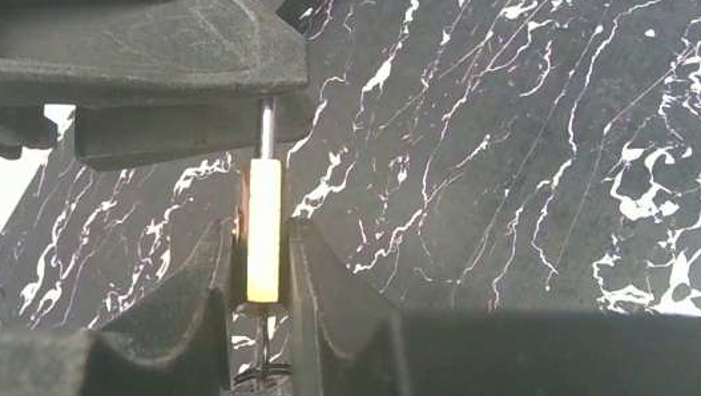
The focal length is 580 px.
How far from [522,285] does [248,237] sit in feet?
0.779

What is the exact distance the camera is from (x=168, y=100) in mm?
127

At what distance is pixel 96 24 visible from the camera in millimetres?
124

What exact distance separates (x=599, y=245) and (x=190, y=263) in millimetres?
262

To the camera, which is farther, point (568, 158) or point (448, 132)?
point (448, 132)

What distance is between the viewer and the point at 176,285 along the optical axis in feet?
0.314

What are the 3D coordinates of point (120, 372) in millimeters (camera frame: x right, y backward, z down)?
(-17, -41, 13)

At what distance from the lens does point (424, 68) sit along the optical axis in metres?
0.409

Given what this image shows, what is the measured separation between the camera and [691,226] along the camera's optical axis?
11.84 inches

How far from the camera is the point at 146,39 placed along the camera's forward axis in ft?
0.412

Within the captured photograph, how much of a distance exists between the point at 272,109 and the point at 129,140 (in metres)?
0.058

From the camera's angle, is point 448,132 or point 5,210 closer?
point 448,132

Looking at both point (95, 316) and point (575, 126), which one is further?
point (95, 316)

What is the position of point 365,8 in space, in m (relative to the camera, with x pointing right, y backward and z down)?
(0.011, -0.457, -0.152)

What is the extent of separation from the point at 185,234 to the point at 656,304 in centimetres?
33.1

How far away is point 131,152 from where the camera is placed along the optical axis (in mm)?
173

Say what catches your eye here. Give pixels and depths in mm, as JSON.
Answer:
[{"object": "lock", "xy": [264, 230], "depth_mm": 124}]

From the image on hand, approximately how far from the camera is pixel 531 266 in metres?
0.330
